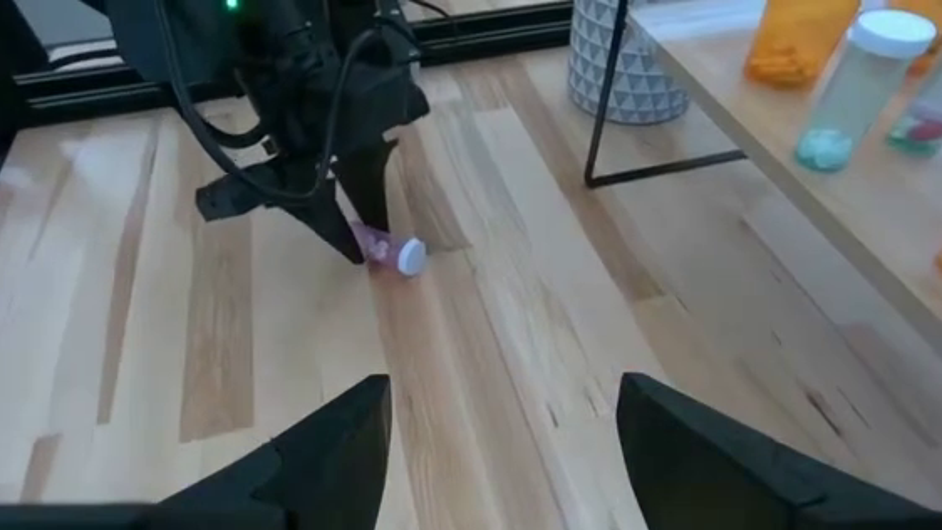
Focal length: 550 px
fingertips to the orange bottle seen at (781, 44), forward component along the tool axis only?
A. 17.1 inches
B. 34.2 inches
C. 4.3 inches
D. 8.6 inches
D
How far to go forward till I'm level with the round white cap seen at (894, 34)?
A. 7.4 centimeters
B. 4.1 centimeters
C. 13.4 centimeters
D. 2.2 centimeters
C
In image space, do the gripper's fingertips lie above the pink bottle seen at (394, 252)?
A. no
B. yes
A
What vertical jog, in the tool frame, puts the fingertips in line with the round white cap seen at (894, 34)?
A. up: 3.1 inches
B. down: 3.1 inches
A
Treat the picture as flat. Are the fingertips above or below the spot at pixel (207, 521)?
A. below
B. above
B
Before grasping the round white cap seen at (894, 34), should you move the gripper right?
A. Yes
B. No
A
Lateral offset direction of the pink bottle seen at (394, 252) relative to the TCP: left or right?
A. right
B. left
B
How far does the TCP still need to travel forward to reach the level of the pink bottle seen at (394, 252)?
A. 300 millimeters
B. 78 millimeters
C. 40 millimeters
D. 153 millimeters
A
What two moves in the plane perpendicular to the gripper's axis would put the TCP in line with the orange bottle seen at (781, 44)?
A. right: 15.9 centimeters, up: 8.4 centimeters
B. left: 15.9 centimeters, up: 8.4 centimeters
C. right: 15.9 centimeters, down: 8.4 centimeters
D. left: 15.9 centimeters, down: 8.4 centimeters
A
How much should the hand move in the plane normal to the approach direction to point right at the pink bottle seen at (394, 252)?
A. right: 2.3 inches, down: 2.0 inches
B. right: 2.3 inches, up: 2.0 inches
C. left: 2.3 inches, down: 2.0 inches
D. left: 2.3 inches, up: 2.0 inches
C
